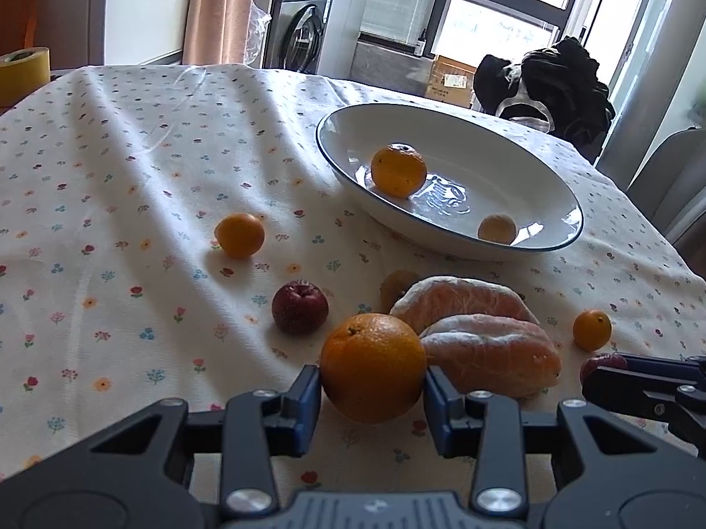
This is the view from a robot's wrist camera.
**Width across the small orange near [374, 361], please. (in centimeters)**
3.6

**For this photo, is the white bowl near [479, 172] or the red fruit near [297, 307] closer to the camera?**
red fruit

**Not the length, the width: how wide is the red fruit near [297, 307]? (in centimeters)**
2.6

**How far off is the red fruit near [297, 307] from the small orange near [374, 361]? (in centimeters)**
6.6

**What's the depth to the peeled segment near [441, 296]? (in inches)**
7.5

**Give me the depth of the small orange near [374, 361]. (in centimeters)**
13.7

